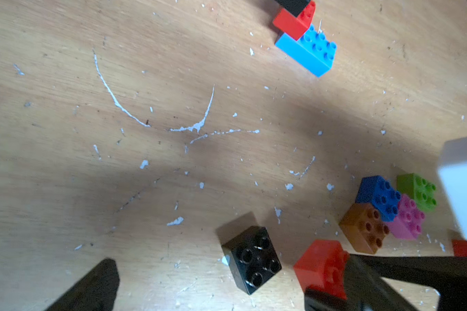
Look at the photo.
Determine if the end effector, advanced 10 inches along its pointing direction, would still be short of the green brick at x=417, y=191. (Y/N)
N

Fingertips to the long light-blue brick at x=309, y=50: how far, in inches?
Roughly 8.8 inches

Please report the left/right offset of the blue brick at x=379, y=195 from the gripper. In inches, please.
6.0 inches to the right

Are my fingertips within 20 inches of the small red brick at x=294, y=19? (Y/N)
Y

The green brick at x=417, y=191, relative to the gripper: left side or right side?
Right

Looking at the image, how far left or right of the fingertips is the orange brick at x=364, y=228, in inches?
4.9 inches to the right

In which direction and by how much should the end effector translate sideways to align with the pink brick at x=407, y=219, in inches?
7.3 inches to the right

